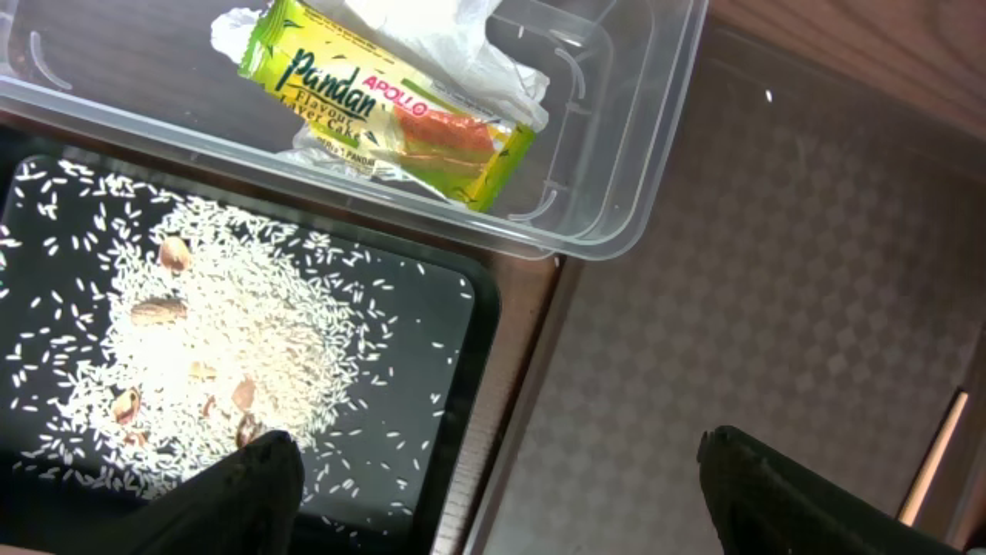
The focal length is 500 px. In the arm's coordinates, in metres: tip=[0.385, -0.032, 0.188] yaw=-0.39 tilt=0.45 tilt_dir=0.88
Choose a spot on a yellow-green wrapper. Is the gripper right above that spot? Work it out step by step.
Yellow-green wrapper: pixel (381, 113)
Spot straight below the gripper: (446, 328)
Gap right in the image ≈ -0.035 m
Gap up in the image ≈ 0.111 m
Image right, in the arm's axes = (cos(yaw), sin(yaw)) = (cos(-0.39), sin(-0.39)) = (0.925, -0.380)
Image up, in the arm's axes = (-sin(yaw), cos(yaw)) = (0.380, 0.925)
Move = gap right × image right + gap up × image up = -0.035 × (0.925, -0.380) + 0.111 × (0.380, 0.925) = (0.010, 0.116) m
Goal = tip + move = (0.385, -0.032) + (0.010, 0.116) = (0.395, 0.084) m
Distance to move = √(0.010² + 0.116²) = 0.116 m
Lined up (within 0.02 m)? 0.116 ≥ 0.02, so no
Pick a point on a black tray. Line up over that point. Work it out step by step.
Black tray: pixel (53, 509)
Spot straight below the gripper: (446, 328)
Gap right in the image ≈ -0.210 m
Gap up in the image ≈ -0.097 m
Image right, in the arm's axes = (cos(yaw), sin(yaw)) = (cos(-0.39), sin(-0.39)) = (0.925, -0.380)
Image up, in the arm's axes = (-sin(yaw), cos(yaw)) = (0.380, 0.925)
Move = gap right × image right + gap up × image up = -0.210 × (0.925, -0.380) + (-0.097) × (0.380, 0.925) = (-0.231, -0.010) m
Goal = tip + move = (0.385, -0.032) + (-0.231, -0.010) = (0.154, -0.042) m
Distance to move = √((-0.231)² + (-0.010)²) = 0.231 m
Already lined up (within 0.02 m)? 0.231 ≥ 0.02, so no
